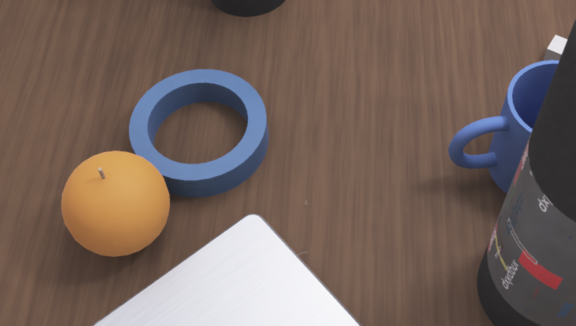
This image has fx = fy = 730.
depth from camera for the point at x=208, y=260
498 millimetres
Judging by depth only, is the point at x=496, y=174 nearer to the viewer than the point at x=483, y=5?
yes
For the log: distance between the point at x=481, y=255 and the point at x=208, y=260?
187 millimetres
